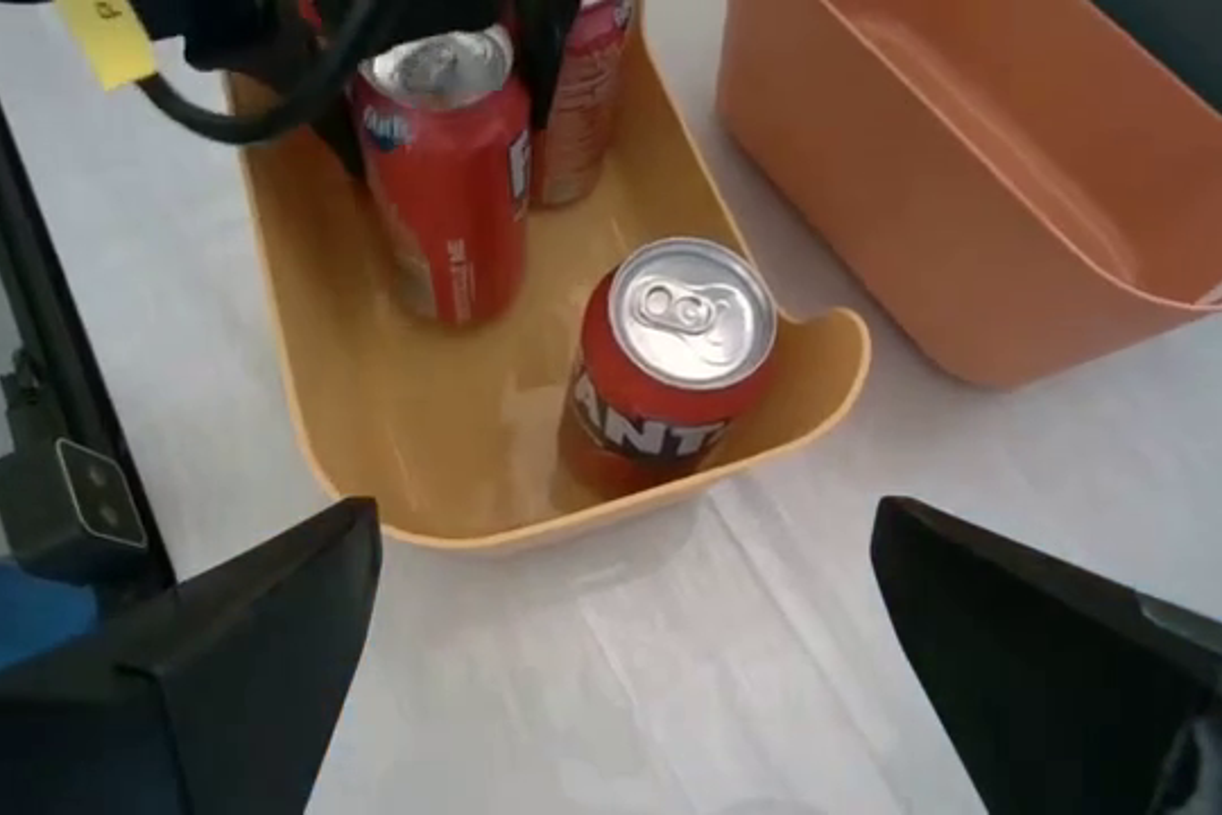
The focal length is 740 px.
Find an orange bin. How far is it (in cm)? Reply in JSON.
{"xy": [1100, 218], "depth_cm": 41.7}
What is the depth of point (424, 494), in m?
0.326
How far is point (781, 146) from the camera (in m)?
0.377
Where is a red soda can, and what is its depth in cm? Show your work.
Position in the image: (677, 331)
Opposite edges: (581, 351), (764, 391)
Size in the image = √((764 − 581)² + (391 − 351)²) = 187 px
Physical size ≈ 6.0 cm
Depth = focal length × physical size / size in the image = 740 × 6.0 / 187 = 23.7 cm
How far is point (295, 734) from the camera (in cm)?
7.9
